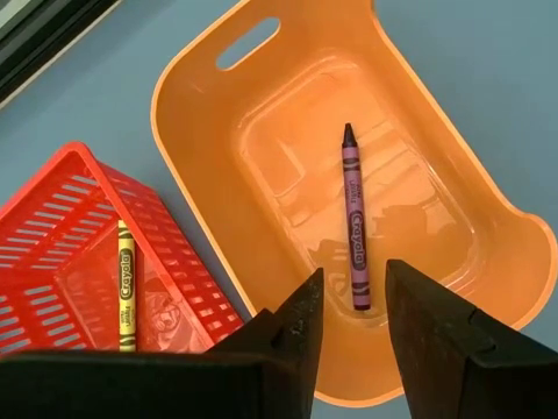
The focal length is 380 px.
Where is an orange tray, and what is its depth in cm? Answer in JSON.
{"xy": [249, 120], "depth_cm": 20.6}
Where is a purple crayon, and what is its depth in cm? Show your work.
Position in the image: (351, 163)
Endpoints: (348, 123), (362, 310)
Size in the image = sqrt((362 - 348)^2 + (310 - 123)^2) = 188 px
Physical size ≈ 9.4 cm
Distance = focal length * physical size / size in the image = 380 * 9.4 / 188 = 19.0 cm
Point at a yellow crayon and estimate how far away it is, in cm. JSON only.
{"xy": [127, 281], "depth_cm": 21.9}
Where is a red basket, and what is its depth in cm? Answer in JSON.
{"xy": [26, 283], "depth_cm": 21.9}
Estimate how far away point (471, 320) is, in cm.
6.9
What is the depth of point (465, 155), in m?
0.146
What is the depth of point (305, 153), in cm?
20.1
